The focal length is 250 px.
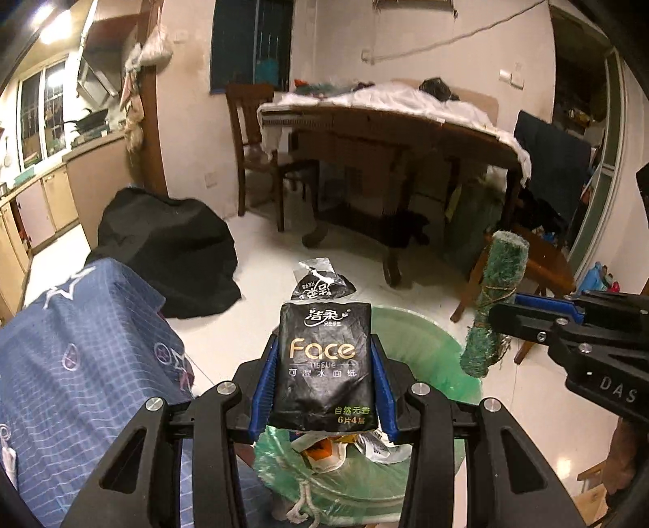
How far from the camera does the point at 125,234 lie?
0.85 meters

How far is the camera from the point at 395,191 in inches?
41.00

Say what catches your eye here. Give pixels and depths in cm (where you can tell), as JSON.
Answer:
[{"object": "green-lined trash bin", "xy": [422, 357], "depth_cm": 32.0}, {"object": "wooden dining table", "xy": [405, 122], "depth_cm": 48.7}, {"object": "blue star-patterned cloth", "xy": [81, 365]}]

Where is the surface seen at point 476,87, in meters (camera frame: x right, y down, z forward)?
(0.942, -1.172, 0.985)

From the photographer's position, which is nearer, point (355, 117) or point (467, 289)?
point (355, 117)

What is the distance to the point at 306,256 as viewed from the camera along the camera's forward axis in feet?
4.23

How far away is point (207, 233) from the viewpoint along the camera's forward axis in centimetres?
111.4

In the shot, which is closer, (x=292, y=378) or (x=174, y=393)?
(x=292, y=378)

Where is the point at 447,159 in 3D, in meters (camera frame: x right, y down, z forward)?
(0.814, -0.775, 1.370)

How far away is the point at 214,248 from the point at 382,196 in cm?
84.9

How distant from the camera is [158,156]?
1017 mm

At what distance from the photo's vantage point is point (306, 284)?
0.464 ft

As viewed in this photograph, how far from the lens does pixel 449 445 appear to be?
5.1 centimetres

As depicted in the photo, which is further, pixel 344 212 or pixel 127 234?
pixel 344 212

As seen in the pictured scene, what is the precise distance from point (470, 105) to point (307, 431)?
1.50 meters

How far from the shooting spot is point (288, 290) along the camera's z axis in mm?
1080

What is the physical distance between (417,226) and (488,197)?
0.44m

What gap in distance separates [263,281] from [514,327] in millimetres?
1087
